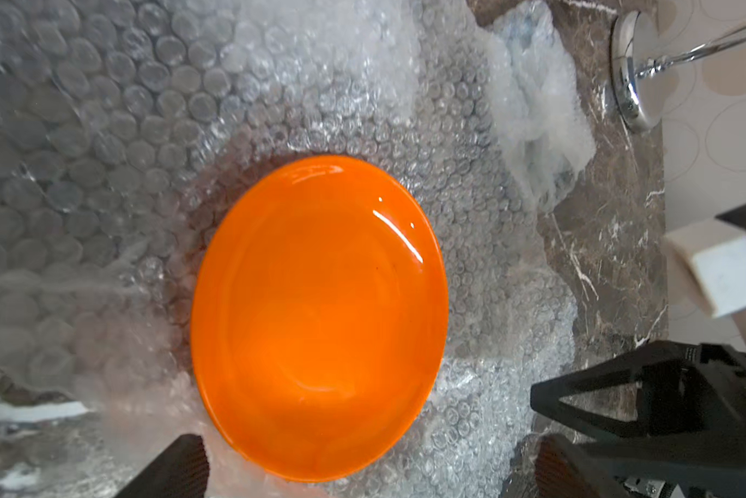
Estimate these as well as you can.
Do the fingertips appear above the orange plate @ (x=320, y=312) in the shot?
nope
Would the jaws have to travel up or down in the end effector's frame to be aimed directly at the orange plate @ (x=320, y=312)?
down
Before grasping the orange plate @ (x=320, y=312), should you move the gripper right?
nope
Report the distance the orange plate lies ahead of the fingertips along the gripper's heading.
0.097 metres
